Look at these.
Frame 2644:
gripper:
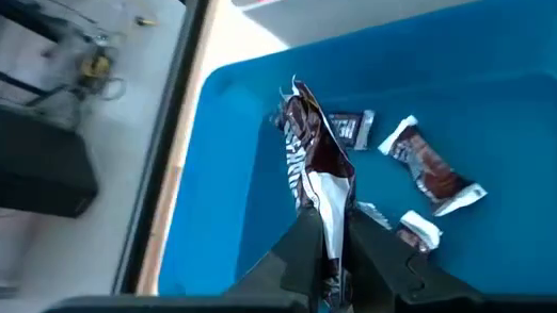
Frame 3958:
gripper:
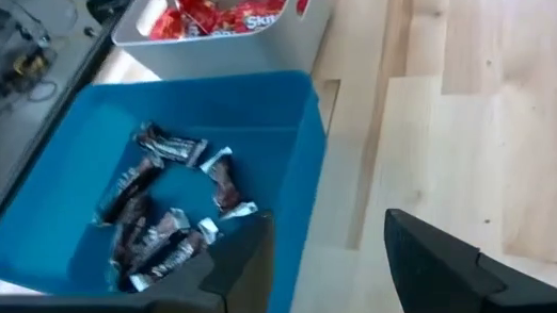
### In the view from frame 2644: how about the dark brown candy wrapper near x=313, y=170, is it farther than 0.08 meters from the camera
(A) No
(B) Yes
(B)

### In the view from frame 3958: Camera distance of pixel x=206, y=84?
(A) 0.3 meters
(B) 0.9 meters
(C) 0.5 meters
(A)

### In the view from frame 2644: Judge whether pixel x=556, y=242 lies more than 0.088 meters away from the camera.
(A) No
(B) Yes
(B)

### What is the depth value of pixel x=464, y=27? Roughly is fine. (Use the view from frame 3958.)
0.3 meters.

